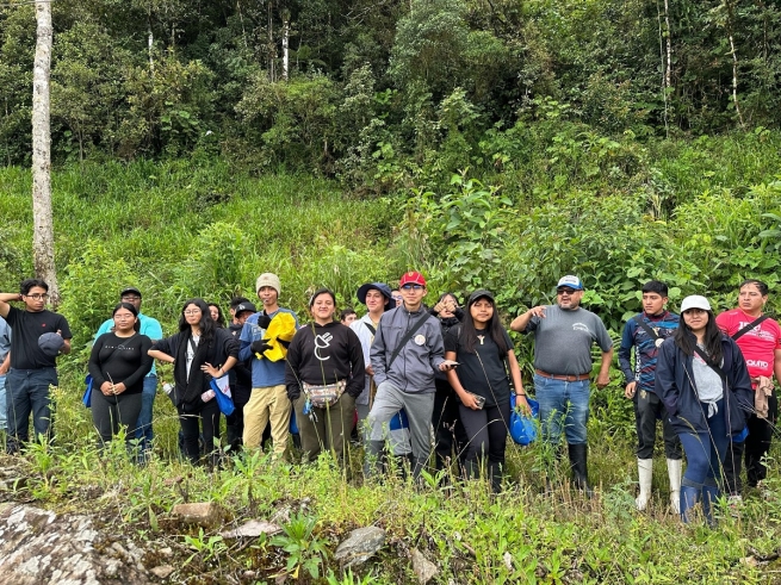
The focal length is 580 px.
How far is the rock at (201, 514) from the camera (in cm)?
257.2
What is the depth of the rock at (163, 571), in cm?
228.1
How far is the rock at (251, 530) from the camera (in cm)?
251.0
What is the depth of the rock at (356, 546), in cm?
250.6
